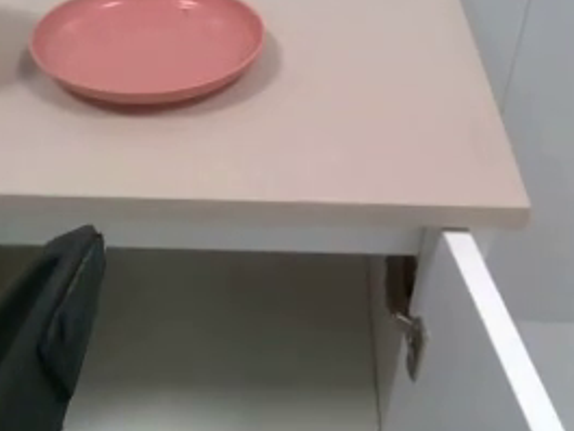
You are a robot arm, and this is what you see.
Q: How far into the scene is pixel (403, 76), counting from the camera in cm?
A: 53.8
Q: Which sits further from the lens, pixel (135, 154) or pixel (490, 375)?
A: pixel (135, 154)
Q: From pixel (289, 221), how far is pixel (135, 154) in cm?
A: 10.8
Q: I'd like the distance from the camera to pixel (321, 191). [cm]
A: 42.9
Q: Which is nearer in depth, pixel (572, 124) or pixel (432, 202)?
A: pixel (432, 202)
Q: how far away is pixel (432, 202) from pixel (321, 191)
[cm]
A: 6.7
